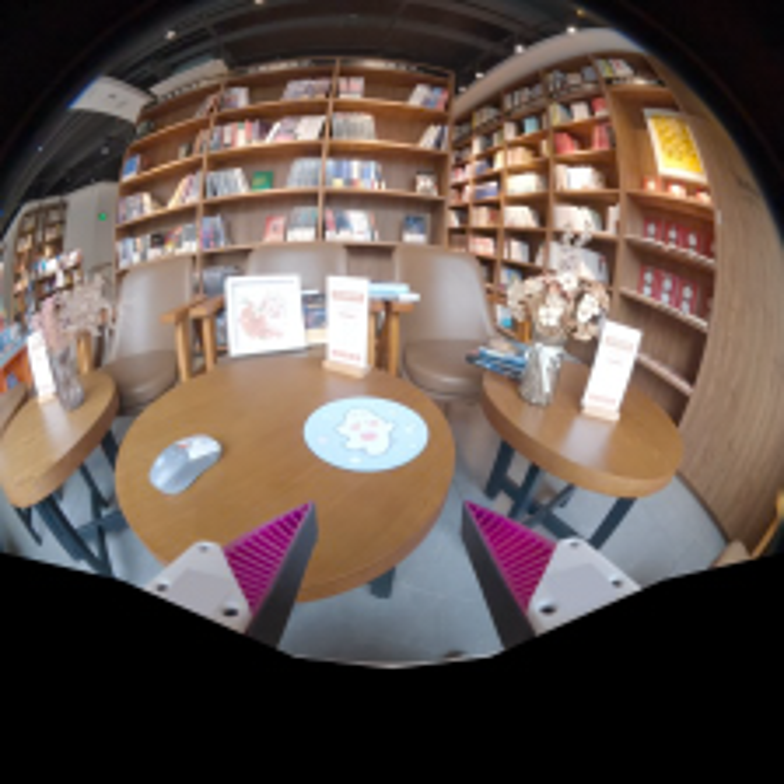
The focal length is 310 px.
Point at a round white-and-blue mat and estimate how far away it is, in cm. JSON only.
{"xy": [365, 432], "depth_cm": 48.5}
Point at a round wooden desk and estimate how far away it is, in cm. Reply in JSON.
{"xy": [281, 474], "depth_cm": 38.5}
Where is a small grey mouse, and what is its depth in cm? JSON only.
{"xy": [183, 453], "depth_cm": 34.2}
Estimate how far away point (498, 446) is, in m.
1.368
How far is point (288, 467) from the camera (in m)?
0.398
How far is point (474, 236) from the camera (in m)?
3.707
